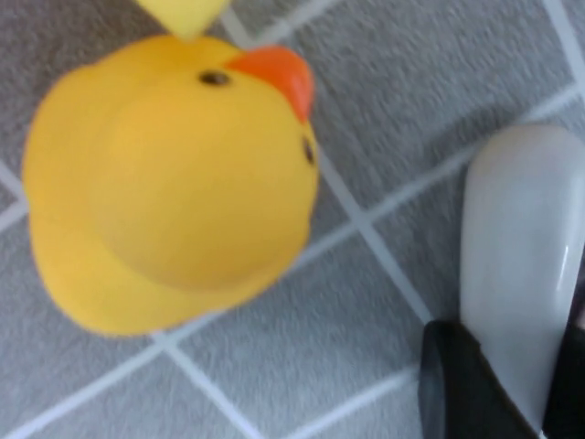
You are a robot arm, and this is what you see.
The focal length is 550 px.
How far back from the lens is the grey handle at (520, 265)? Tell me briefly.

Around 4.1 inches.

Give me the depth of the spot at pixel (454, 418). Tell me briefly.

It's roughly 3.0 inches from the lens.

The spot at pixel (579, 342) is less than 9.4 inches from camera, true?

Yes.

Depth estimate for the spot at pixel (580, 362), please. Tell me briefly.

Its depth is about 3.8 inches.

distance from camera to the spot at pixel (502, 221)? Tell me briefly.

Roughly 4.1 inches from the viewpoint.

